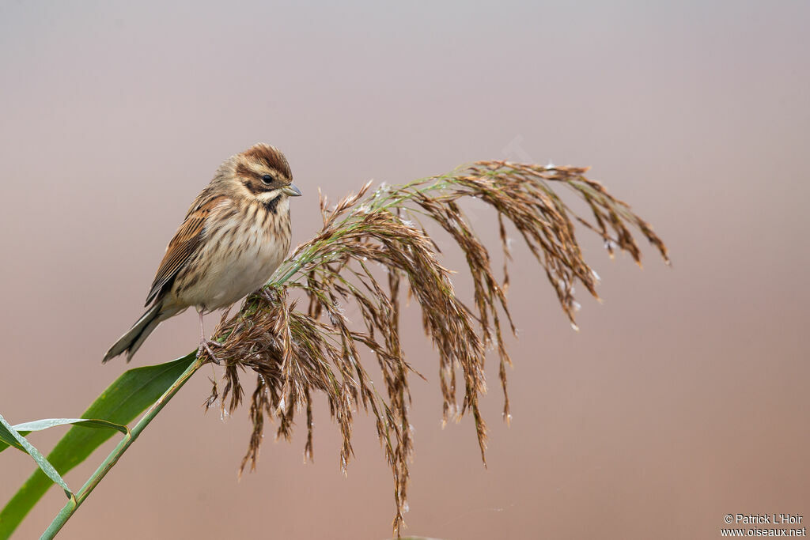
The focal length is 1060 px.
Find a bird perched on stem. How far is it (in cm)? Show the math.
Position in the image: (222, 243)
Opposite edges: (128, 360), (285, 158)
Size in pixels = √((285 - 128)² + (360 - 158)²) = 256 px
Physical size ≈ 12.9 cm
Depth = focal length · physical size / size in pixels = 1060 · 12.9 / 256 = 53.4 cm
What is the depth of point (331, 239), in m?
0.439
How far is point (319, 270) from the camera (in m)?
0.447
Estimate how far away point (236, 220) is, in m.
0.534
